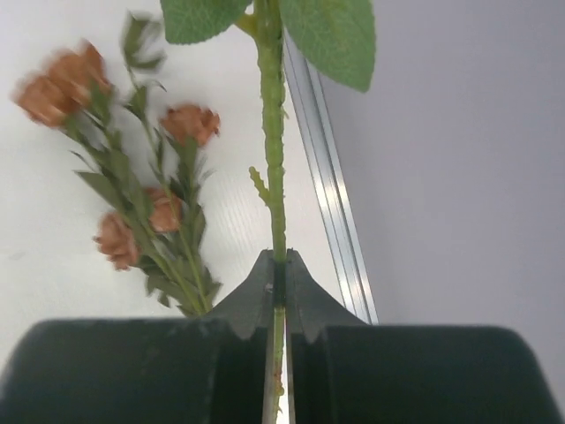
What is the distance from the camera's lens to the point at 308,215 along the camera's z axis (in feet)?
1.216

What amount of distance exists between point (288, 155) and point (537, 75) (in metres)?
0.222

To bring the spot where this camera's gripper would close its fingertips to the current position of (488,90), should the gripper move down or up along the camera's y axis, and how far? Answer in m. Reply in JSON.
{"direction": "up", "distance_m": 0.095}

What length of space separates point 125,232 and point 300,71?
9.56 inches

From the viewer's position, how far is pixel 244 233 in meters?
0.352

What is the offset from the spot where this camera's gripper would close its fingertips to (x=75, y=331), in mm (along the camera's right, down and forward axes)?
(-19, -6, -116)

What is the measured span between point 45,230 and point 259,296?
11.63 inches

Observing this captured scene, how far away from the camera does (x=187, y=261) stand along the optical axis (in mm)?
314

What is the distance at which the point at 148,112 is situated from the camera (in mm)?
321

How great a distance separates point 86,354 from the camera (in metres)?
0.031

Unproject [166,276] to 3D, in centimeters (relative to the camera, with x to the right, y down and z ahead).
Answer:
(-10.5, 5.3, 30.8)

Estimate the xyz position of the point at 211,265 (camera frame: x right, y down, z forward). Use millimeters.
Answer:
(-72, 49, 345)

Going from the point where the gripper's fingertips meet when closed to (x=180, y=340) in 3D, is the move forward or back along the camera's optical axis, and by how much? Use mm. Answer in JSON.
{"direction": "back", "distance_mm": 117}

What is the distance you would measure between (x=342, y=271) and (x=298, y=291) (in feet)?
0.990

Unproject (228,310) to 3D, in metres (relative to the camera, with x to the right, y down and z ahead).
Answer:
(-0.013, 0.022, 0.083)

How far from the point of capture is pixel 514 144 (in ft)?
0.670

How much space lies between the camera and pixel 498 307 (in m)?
0.253

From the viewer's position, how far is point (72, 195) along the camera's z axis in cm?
30.9

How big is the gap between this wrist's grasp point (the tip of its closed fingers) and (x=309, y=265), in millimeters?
230

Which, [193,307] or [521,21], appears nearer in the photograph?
[521,21]

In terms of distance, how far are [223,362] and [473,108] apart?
0.242 m

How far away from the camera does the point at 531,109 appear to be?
18.9cm

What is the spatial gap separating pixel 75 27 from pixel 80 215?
167 mm

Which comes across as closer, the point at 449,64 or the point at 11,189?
the point at 449,64

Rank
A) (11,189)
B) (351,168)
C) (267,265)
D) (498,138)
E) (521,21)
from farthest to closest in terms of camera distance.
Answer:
(351,168)
(11,189)
(498,138)
(521,21)
(267,265)

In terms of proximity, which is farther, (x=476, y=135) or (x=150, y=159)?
(x=150, y=159)

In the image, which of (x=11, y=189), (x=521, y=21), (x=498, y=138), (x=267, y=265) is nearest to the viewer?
(x=267, y=265)
